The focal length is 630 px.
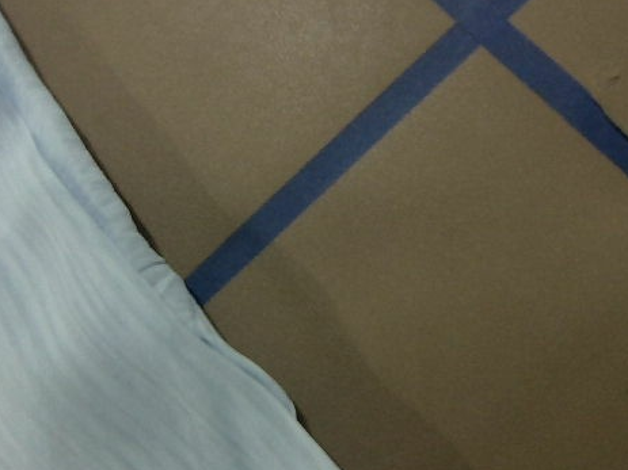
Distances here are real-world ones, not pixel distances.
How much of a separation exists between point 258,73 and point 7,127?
0.08 m

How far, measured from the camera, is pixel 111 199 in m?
0.18

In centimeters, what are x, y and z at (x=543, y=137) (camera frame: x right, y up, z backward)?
(6.2, 2.6, -16.7)

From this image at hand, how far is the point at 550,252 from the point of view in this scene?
161 millimetres

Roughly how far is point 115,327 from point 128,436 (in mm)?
30

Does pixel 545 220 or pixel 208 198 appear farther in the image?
pixel 208 198

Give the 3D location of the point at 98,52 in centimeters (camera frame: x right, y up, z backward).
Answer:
(-7.0, 6.0, -20.8)

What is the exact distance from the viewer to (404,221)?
0.17 meters

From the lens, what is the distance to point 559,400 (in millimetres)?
155

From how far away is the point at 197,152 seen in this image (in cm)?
19.2

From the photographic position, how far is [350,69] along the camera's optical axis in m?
0.18

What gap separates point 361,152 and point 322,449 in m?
0.08

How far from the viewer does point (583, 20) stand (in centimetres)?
16.9

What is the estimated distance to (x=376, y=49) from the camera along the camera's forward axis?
184 mm

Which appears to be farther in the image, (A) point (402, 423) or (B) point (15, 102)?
(B) point (15, 102)

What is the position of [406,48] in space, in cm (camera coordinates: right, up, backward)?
(2.7, 5.5, -18.2)

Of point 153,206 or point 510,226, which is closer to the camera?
point 510,226

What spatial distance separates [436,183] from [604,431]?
0.249 feet

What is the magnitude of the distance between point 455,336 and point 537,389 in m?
0.02

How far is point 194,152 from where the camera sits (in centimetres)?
19.3
